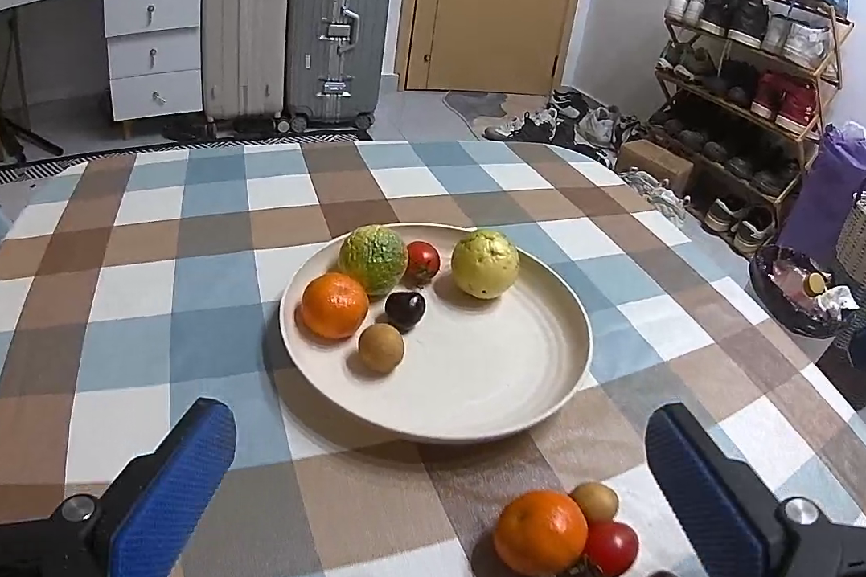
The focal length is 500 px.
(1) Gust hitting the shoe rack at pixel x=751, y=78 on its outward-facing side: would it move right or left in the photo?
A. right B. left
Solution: B. left
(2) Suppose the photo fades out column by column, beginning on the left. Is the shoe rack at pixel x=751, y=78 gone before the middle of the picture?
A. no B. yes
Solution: A. no
